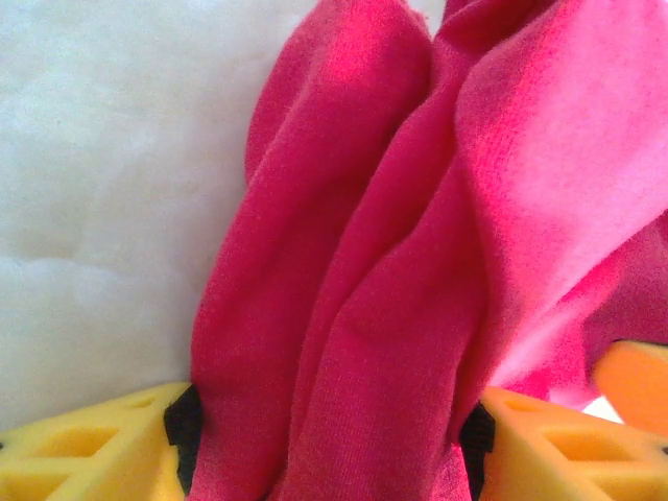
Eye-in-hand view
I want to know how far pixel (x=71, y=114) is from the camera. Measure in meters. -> ~0.077 m
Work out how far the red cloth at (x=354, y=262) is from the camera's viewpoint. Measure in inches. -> ~3.1 in
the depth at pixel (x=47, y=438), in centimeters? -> ~6.6 cm
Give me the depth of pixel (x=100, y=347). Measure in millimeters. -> ~84 mm
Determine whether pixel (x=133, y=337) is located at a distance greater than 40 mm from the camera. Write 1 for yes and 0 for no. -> 1
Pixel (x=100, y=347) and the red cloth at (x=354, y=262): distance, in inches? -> ~2.2 in
